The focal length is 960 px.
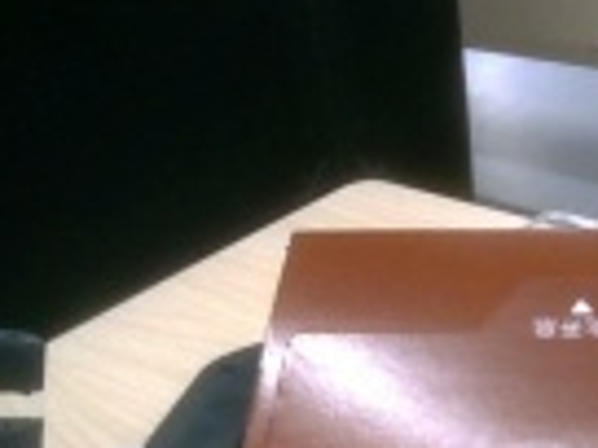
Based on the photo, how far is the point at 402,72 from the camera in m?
1.635

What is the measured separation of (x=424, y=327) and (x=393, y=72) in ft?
5.202

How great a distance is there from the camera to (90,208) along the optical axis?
147.6 cm

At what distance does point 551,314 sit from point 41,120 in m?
1.382

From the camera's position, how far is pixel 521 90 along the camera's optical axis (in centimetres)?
283.2

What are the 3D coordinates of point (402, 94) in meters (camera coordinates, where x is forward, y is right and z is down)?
(1.658, 0.180, -0.218)

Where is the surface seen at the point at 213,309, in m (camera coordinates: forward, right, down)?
(0.657, -0.055, 0.058)

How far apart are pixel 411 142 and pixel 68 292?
62.1 centimetres

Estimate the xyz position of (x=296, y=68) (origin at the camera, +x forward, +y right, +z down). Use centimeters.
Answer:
(167.5, 0.4, -25.8)

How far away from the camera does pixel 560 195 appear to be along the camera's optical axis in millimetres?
2182

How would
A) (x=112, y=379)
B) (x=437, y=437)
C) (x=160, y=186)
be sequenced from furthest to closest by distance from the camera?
(x=160, y=186) → (x=112, y=379) → (x=437, y=437)

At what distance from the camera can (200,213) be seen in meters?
1.601

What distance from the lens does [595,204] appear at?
2.106 metres

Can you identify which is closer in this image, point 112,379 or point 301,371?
point 301,371

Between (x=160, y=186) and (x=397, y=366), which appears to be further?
(x=160, y=186)

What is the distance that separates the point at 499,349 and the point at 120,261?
1.466m

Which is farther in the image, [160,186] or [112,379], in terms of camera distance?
[160,186]

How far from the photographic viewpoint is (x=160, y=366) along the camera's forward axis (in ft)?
1.985

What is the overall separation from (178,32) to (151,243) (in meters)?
0.320

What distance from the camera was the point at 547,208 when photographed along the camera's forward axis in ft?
6.973

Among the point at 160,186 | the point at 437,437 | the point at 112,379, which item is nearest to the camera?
the point at 437,437

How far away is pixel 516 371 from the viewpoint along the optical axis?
8.1 centimetres

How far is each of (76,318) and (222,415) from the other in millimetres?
1442
